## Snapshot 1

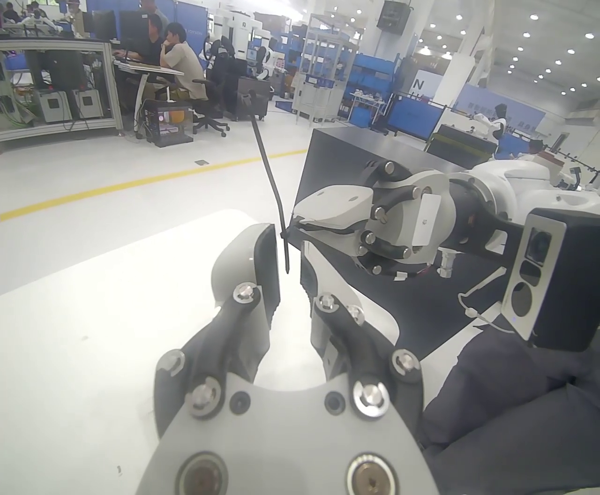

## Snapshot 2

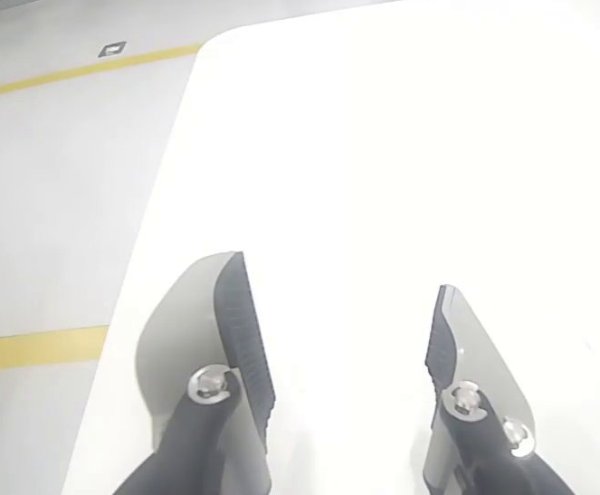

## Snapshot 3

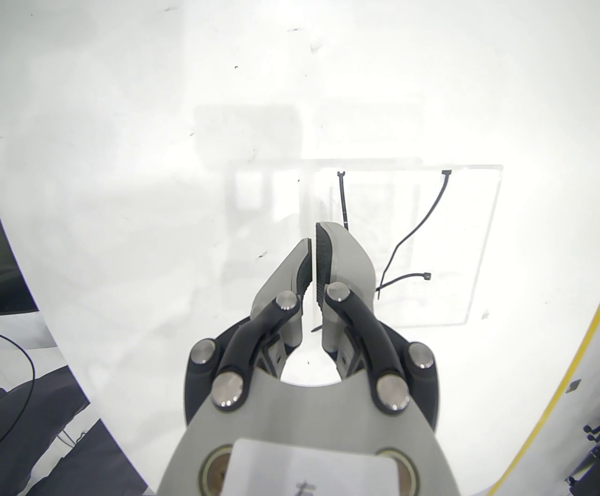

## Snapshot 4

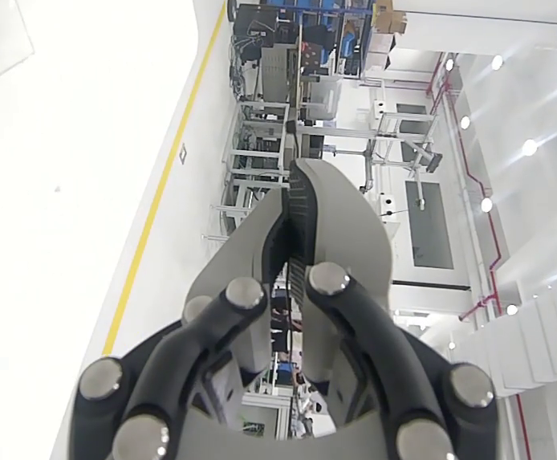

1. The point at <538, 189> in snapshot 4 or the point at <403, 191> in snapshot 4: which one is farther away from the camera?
The point at <403, 191> in snapshot 4.
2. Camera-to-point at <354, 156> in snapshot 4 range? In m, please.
5.37 m.
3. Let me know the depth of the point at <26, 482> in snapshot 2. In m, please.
1.00 m.
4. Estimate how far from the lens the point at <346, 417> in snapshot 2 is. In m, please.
0.21 m.
